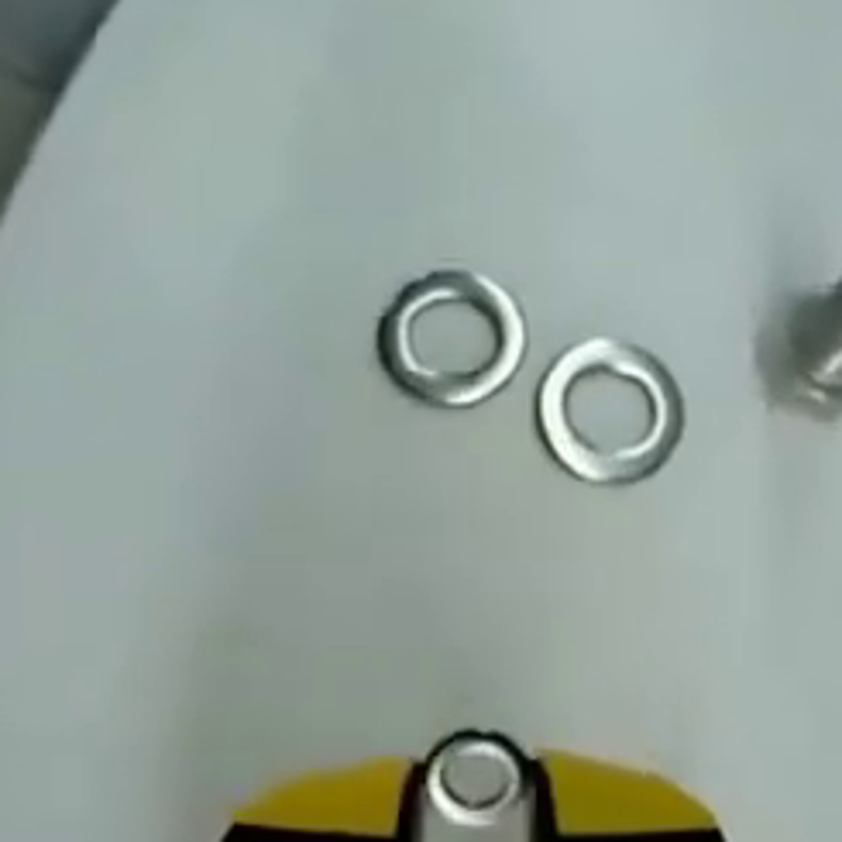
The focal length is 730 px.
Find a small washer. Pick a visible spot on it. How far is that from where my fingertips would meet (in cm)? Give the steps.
Where the fingertips would meet: pixel (471, 775), depth: about 12.5 cm
Small washer: pixel (589, 462), depth: about 16.5 cm
Forward = object depth - fingertip depth = 16.5 - 12.5 = 4.0 cm
Right of the fingertips: about 2.8 cm
Down from the fingertips: about -5.7 cm
Straight-line distance = sqrt(forward^2 + right^2 + down^2) = sqrt(4.0^2 + 2.8^2 + (-5.7)^2) = 7.5 cm
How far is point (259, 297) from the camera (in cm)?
17.9
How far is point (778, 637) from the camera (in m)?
0.15
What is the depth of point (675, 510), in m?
0.16
